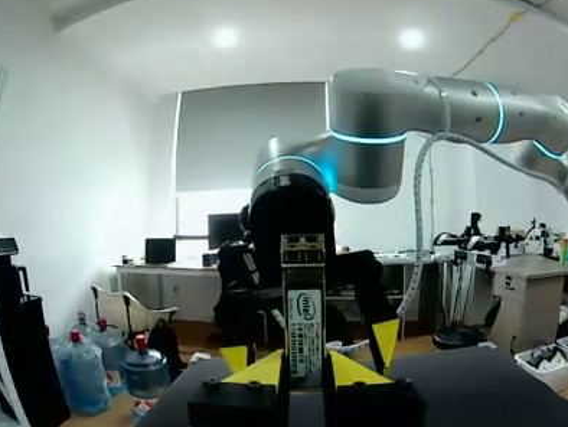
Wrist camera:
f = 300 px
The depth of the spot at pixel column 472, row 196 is 271 cm.
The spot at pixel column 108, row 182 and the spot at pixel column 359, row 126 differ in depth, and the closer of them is the spot at pixel column 359, row 126.
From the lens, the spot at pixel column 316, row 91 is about 302 cm away.
